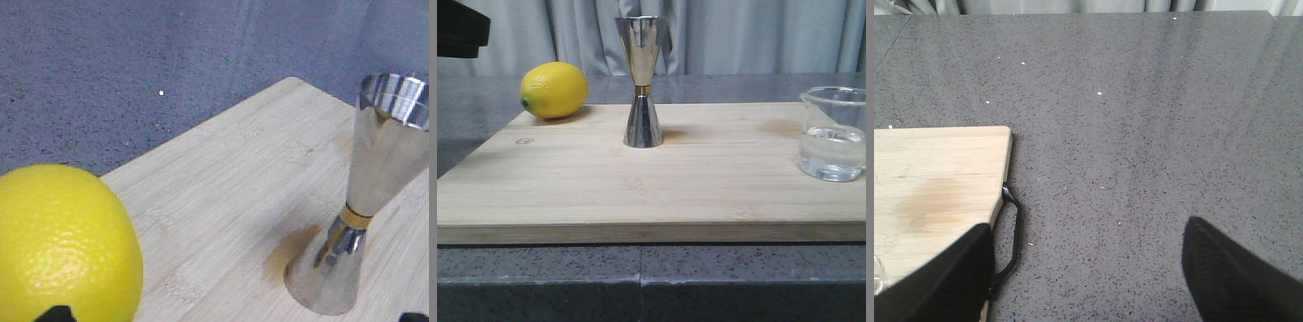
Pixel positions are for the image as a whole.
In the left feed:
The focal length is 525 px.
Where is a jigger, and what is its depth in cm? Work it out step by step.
Position in the image: (367, 207)
Edges: (291, 295), (428, 84)
Apparent span = √((428 − 291)² + (295 − 84)²) = 252 px
Actual span ≈ 12.2 cm
Depth = focal length × actual span / apparent span = 525 × 12.2 / 252 = 25.4 cm
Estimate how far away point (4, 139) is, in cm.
34.1
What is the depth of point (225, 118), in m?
0.397
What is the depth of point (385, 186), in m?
0.224
